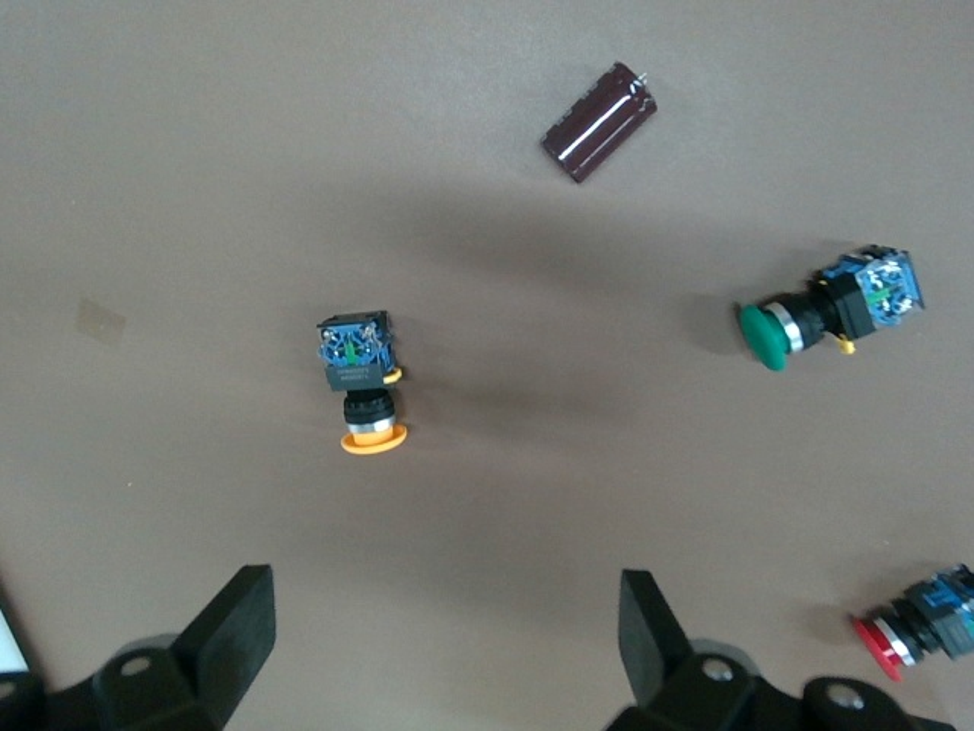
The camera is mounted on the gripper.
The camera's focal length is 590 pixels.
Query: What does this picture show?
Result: Push-button switches with green, yellow and red caps and a dark maroon cylinder lie on a plain greyish surface, with black gripper fingers at the bottom edge.
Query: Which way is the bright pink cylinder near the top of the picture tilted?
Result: The cylinder near the top is dark brownish maroon, not bright pink, and its upper end leans to the right.
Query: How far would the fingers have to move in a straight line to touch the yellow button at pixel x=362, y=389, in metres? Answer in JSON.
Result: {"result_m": 0.186}
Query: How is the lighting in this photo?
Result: Fairly dim, with soft shadows
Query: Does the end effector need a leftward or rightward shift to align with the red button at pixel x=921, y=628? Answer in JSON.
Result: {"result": "right"}
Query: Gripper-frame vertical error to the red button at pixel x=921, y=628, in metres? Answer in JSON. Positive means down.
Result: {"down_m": 0.124}
